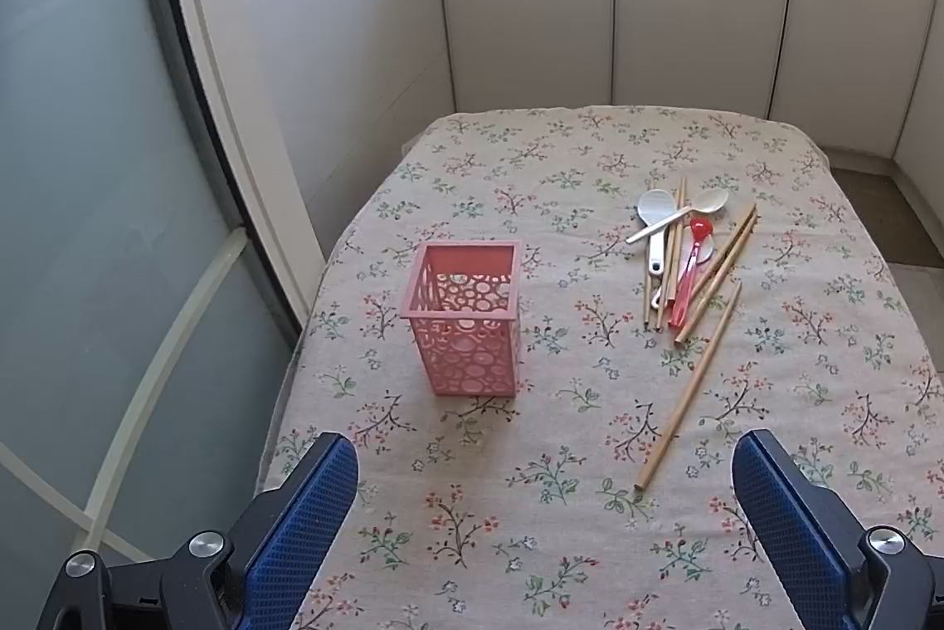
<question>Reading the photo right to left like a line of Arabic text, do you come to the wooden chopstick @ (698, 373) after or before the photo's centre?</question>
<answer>Before</answer>
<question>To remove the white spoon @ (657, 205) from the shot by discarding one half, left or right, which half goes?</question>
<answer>Right</answer>
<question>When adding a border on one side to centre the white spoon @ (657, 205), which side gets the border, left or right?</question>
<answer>Right</answer>
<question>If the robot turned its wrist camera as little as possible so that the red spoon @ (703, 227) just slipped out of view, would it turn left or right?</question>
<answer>Left</answer>
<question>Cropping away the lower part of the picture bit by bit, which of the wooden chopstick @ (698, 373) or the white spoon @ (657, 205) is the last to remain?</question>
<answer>The white spoon</answer>
